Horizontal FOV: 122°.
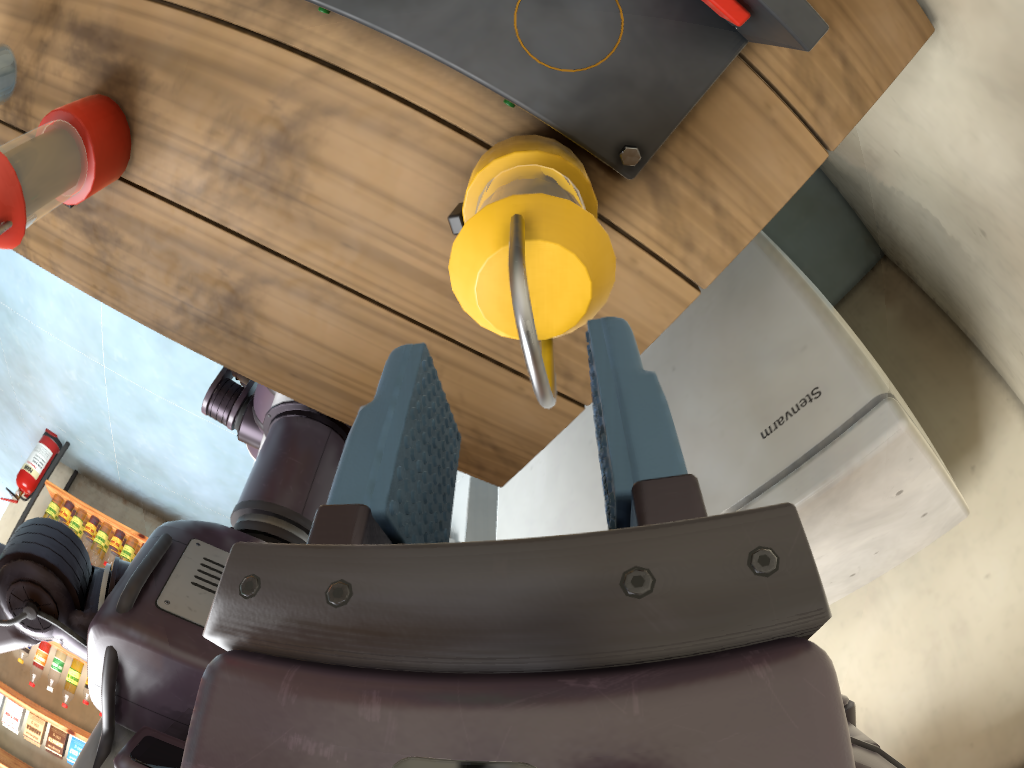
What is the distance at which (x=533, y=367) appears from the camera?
159 millimetres

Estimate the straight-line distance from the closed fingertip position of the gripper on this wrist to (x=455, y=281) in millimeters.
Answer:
97

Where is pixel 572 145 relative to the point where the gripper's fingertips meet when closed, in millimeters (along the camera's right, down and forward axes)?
(37, -153, 147)

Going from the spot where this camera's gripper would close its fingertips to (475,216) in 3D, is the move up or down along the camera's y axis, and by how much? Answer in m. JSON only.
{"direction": "up", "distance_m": 0.071}

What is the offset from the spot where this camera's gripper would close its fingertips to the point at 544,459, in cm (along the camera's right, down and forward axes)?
(8.2, 19.3, 108.3)

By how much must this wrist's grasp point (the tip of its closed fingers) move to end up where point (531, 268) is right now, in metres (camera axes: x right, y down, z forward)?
(0.007, -0.048, 0.061)

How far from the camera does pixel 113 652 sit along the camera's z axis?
0.891 feet

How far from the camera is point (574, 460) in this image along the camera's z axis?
42.78 inches

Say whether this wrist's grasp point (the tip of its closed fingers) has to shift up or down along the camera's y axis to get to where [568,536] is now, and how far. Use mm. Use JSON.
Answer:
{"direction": "down", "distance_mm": 22}

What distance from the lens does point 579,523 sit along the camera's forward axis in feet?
3.150

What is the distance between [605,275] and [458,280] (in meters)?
0.065

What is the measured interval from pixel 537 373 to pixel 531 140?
17.4cm

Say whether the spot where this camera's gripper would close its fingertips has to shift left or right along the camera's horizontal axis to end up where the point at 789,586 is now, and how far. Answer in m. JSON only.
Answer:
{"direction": "right", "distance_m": 0.035}

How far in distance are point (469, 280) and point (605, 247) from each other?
0.061 meters

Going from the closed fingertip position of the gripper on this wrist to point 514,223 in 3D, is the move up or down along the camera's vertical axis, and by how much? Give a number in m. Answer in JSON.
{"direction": "up", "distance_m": 0.063}

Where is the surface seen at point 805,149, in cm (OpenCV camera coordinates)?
(20.6, -16.4, 26.4)

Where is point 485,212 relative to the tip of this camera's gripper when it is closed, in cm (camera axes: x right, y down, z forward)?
(-1.3, -7.2, 6.1)

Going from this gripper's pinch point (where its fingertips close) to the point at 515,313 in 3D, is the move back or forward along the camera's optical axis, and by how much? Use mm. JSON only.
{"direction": "forward", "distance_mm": 21}

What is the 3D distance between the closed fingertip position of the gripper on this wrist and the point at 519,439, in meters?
0.335

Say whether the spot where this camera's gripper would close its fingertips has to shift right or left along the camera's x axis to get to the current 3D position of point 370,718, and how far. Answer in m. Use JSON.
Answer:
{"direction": "left", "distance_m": 0.019}
